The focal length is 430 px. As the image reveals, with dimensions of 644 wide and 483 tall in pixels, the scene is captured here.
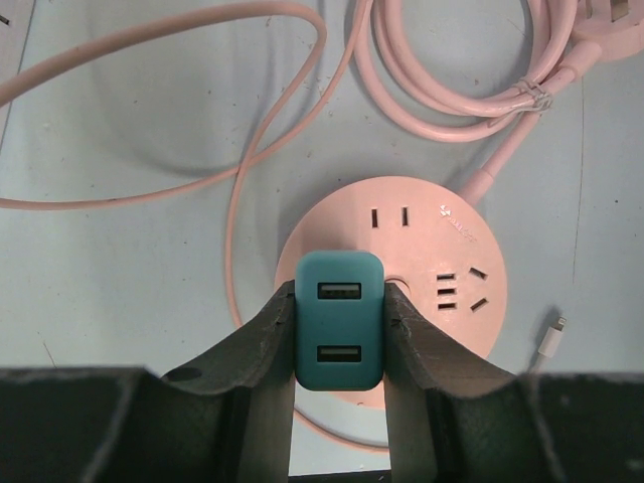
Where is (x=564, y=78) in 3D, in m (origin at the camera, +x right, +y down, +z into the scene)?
(0.110, -0.074, 0.189)

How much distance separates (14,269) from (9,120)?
6.7 centimetres

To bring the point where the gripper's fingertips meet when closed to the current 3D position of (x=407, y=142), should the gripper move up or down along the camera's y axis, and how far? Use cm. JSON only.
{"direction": "up", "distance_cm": 6.6}

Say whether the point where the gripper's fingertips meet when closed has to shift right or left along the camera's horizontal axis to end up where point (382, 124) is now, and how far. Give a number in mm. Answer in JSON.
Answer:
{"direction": "right", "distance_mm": 22}

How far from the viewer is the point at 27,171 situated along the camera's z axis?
0.201 m

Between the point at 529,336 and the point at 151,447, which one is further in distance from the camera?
the point at 529,336

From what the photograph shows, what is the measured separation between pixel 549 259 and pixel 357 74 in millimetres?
131

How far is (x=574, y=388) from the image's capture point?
3.2 cm

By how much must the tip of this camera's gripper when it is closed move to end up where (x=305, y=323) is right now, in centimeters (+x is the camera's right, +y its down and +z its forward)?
(-1.2, 0.4, -2.8)

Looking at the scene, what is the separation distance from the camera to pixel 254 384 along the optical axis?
78mm

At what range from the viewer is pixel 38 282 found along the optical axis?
0.675 feet

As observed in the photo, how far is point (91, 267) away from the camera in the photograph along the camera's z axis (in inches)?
8.10

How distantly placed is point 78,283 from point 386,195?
14.7cm

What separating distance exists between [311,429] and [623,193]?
196mm

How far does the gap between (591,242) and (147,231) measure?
21.7cm

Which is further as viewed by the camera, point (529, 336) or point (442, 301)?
point (529, 336)

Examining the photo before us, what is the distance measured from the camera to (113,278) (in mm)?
206

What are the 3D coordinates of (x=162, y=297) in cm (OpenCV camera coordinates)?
(-7.5, 2.6, 20.8)

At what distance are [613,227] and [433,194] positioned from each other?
0.107m

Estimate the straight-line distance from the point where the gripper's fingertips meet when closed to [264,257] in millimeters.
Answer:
69

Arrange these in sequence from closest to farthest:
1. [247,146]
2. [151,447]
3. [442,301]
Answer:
[151,447] < [442,301] < [247,146]

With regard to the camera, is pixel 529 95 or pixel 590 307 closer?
pixel 529 95

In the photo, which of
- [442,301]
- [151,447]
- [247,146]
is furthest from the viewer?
[247,146]

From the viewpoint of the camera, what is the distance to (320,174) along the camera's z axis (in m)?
0.204

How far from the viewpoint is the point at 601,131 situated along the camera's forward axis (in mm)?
206

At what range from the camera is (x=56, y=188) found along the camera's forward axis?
20.2cm

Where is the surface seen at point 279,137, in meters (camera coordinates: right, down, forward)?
(-0.020, -0.048, 0.203)
